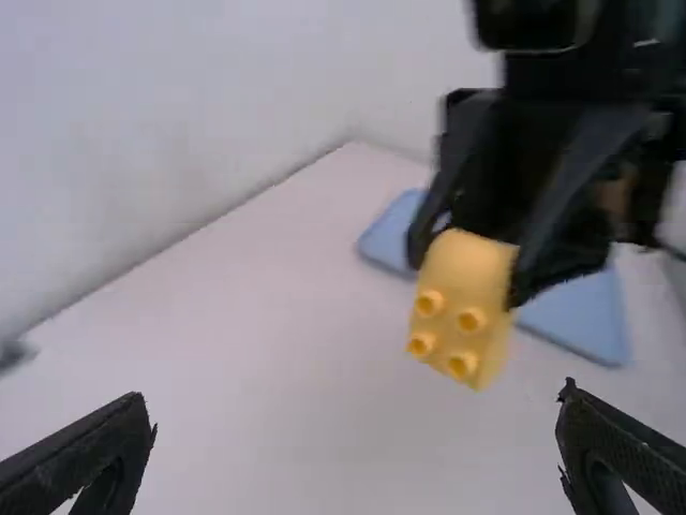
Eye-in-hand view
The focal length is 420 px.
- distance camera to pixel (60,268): 420 mm
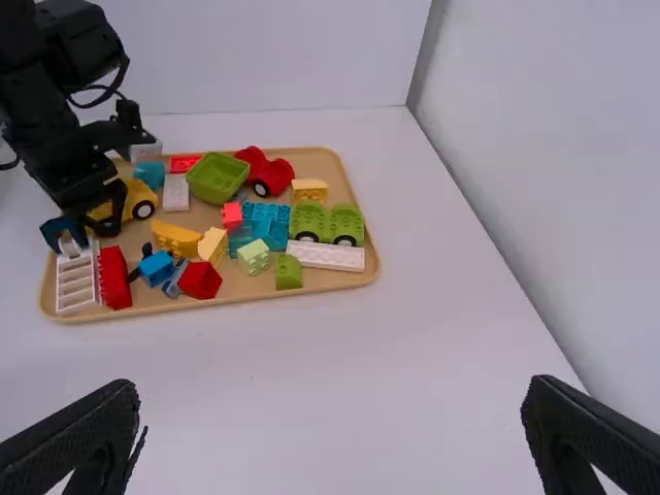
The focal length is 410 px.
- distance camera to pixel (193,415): 372 mm
